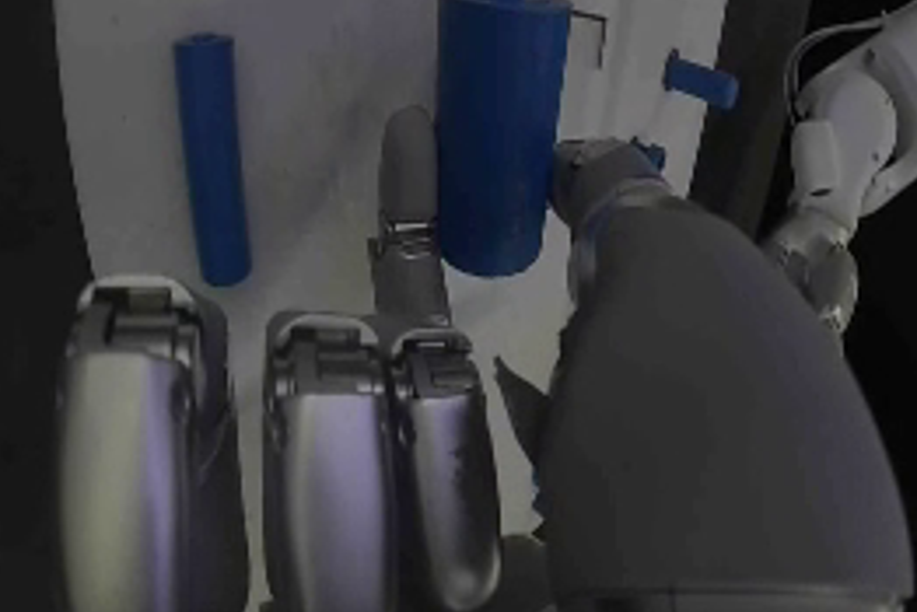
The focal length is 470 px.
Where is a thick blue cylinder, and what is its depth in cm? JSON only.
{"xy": [498, 124], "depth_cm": 11.4}
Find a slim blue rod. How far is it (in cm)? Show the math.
Pixel: (211, 155)
Edges: (202, 36), (222, 284)
Size in pixels = sqrt((222 - 202)**2 + (284 - 36)**2) = 249 px
Real size ~ 5.0 cm
Depth = focal length * real size / size in pixels = 470 * 5.0 / 249 = 9.4 cm
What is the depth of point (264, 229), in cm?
12.8
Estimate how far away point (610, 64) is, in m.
0.225
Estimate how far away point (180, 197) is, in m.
0.107
